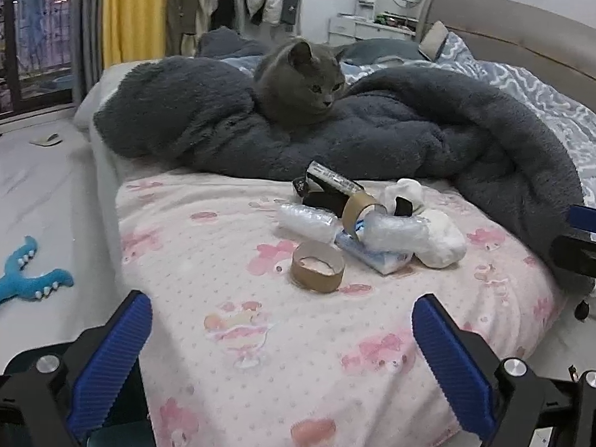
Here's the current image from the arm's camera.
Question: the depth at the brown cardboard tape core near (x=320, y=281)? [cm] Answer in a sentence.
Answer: Seen from the camera, the brown cardboard tape core near (x=320, y=281) lies at a depth of 28 cm.

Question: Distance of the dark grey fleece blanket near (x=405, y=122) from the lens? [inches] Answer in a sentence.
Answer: Measured from the camera, the dark grey fleece blanket near (x=405, y=122) is 21 in away.

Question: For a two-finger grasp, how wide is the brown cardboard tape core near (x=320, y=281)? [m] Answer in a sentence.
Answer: To grasp the brown cardboard tape core near (x=320, y=281), the gripper must open about 0.05 m.

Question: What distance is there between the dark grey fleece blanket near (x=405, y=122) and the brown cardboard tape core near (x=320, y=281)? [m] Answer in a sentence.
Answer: Measured in 3D, the distance from the dark grey fleece blanket near (x=405, y=122) to the brown cardboard tape core near (x=320, y=281) is 0.37 m.

